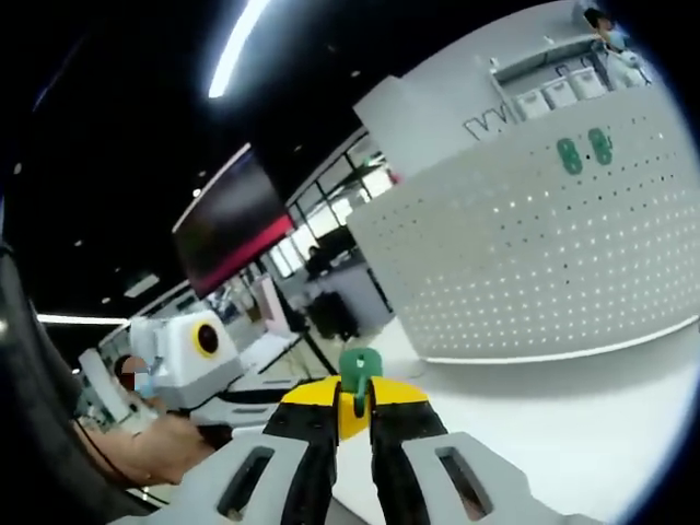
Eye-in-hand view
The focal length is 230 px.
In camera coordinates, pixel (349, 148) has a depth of 3691 millimetres.
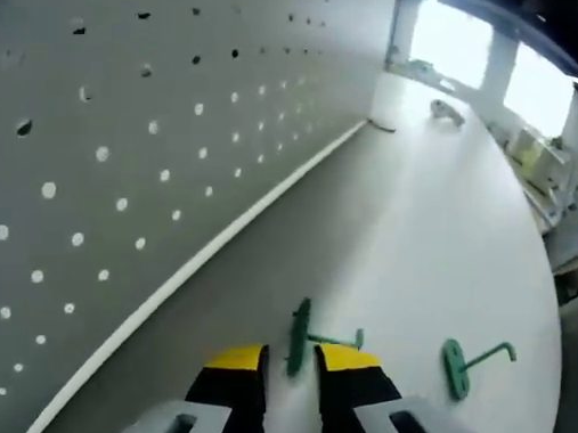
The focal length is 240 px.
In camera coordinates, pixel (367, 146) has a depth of 328 millimetres.
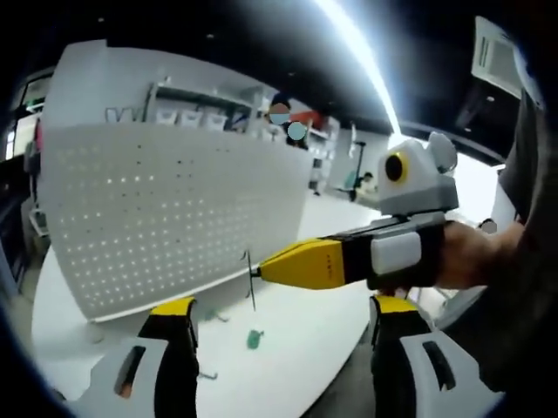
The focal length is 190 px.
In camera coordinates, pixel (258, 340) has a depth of 302 millimetres.
